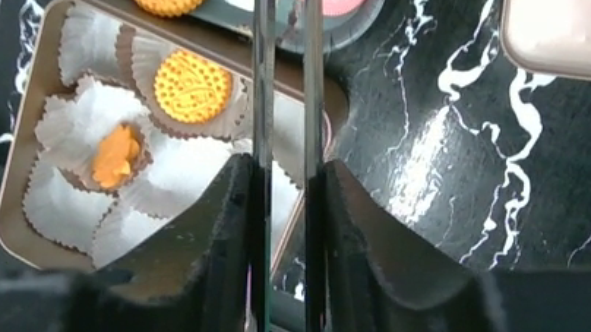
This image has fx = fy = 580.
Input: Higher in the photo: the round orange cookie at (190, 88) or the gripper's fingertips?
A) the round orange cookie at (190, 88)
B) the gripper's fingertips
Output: A
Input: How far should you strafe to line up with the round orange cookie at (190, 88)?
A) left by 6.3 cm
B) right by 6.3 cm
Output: A
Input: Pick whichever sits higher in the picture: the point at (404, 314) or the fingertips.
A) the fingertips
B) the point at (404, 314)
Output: A
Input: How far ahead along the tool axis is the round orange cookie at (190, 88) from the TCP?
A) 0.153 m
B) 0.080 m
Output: A
